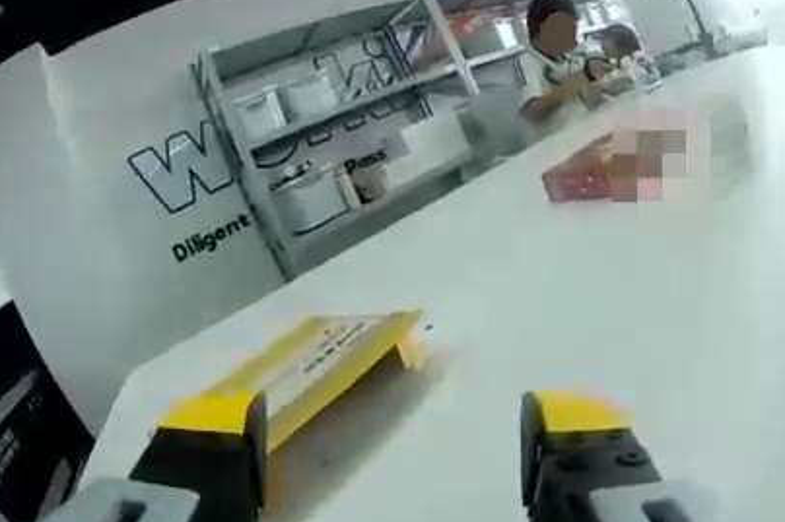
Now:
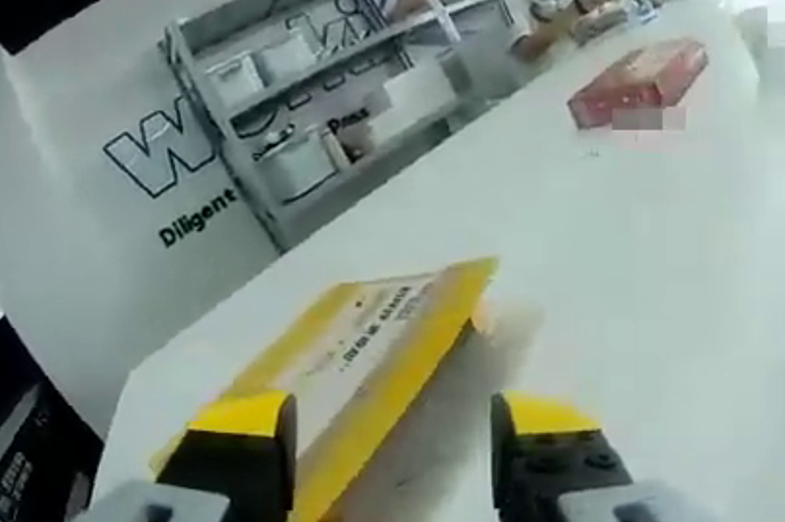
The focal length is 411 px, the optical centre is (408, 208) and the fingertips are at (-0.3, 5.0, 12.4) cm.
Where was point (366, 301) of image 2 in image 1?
[332, 330]
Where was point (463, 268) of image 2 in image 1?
[400, 316]
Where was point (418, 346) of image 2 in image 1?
[347, 371]
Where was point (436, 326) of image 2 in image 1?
[364, 358]
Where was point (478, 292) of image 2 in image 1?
[405, 332]
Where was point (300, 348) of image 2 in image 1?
[273, 362]
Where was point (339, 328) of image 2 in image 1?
[308, 349]
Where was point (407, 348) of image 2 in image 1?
[341, 371]
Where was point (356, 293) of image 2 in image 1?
[327, 324]
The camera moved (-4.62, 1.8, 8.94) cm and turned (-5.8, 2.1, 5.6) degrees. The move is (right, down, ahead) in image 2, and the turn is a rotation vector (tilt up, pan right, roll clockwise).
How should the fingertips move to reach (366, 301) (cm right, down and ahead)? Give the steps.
Same point in image 1: (332, 330)
Lens distortion: small
With the camera's turn undone = (332, 330) rotated by (5.8, -2.1, -5.6) degrees = (329, 294)
Disparity in x = 329 - 366 = -37 px
Pixels from centre = 329 - 408 = -79 px
Depth = (focal length · move right - pixels from centre · move ahead) / disparity = (411 · (-4.62) - (-79) · 8.94) / (-37) = (-1898.82 - (-706.26)) / (-37) = -1192.56 / (-37) = 32.2 cm
Right of the camera ≈ -3.3 cm
Down from the camera ≈ 7.5 cm
Offset = (right, down, depth) - fingertips = (-3.3, 7.5, 32.2) - (-0.3, 5.0, 12.4) = (-3.0, 2.5, 19.8) cm
Between the fingers? no
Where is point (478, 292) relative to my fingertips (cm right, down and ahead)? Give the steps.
Same point in image 1: (405, 332)
Lens distortion: small
With the camera's turn undone = (405, 332) rotated by (5.8, -2.1, -5.6) degrees = (400, 288)
Disparity in x = 400 - 478 = -78 px
Pixels from centre = 400 - 408 = -8 px
Depth = (focal length · move right - pixels from centre · move ahead) / disparity = (411 · (-4.62) - (-8) · 8.94) / (-78) = (-1898.82 - (-71.52)) / (-78) = -1827.3 / (-78) = 23.4 cm
Right of the camera ≈ 4.2 cm
Down from the camera ≈ 4.9 cm
Offset = (right, down, depth) - fingertips = (4.2, 4.9, 23.4) - (-0.3, 5.0, 12.4) = (4.5, -0.1, 11.0) cm
Between the fingers? no
